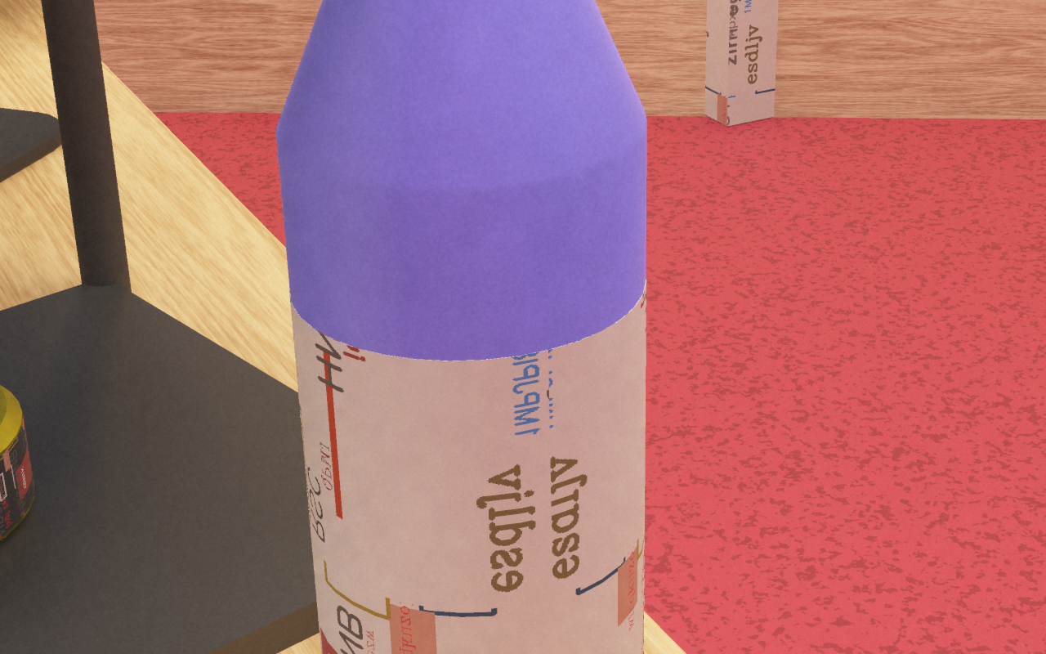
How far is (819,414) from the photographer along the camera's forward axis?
6.602 ft

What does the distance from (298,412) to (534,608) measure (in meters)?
0.258

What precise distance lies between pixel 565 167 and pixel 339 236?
0.152 feet

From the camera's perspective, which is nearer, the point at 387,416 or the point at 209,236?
the point at 387,416

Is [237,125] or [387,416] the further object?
[237,125]

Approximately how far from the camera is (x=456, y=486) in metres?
0.369

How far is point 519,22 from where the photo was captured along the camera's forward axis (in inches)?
13.45

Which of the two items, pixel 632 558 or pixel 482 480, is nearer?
pixel 482 480

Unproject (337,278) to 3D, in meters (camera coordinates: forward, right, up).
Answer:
(0.358, -0.036, 0.010)

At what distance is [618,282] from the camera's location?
0.367 metres

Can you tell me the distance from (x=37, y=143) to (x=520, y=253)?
0.588m

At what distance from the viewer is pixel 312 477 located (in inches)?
15.51

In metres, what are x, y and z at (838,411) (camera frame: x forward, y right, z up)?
(2.018, 0.349, -0.094)

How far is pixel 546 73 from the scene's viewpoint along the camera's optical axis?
1.129ft

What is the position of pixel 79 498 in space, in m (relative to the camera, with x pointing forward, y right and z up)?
(0.581, -0.141, -0.055)

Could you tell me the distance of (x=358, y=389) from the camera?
367 millimetres

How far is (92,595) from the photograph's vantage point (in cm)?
53.1

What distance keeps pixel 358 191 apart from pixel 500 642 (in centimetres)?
10.4

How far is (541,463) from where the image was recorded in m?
0.370

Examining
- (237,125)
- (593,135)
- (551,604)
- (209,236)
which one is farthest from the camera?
(237,125)

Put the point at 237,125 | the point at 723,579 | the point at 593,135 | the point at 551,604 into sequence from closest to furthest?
the point at 593,135
the point at 551,604
the point at 723,579
the point at 237,125

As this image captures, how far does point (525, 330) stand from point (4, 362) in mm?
366

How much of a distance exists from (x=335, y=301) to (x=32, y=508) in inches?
9.95
